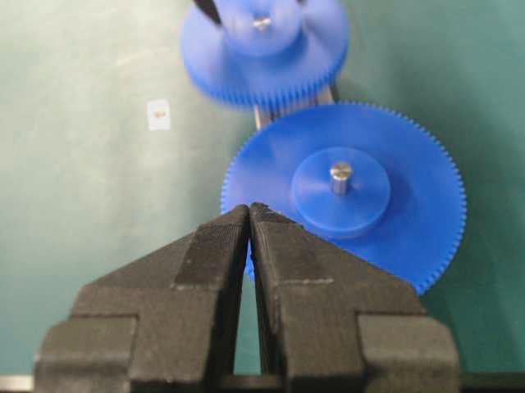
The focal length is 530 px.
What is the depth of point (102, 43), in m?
0.49
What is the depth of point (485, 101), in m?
0.41
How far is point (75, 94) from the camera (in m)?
0.46
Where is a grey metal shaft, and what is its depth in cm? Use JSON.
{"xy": [341, 171], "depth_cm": 30.2}
